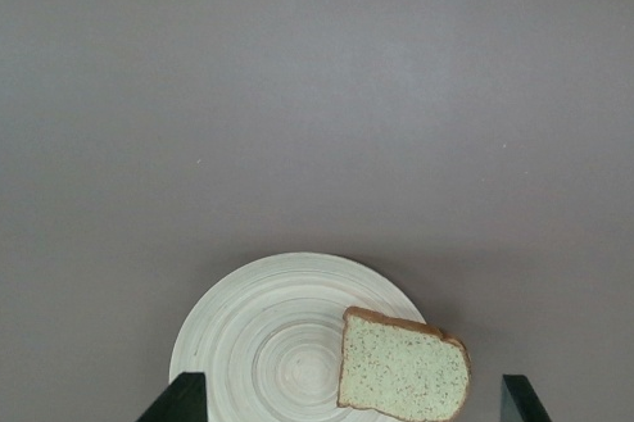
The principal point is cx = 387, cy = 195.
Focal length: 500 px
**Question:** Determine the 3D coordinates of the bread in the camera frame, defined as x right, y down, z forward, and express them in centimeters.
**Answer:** (1.7, 17.4, 49.3)

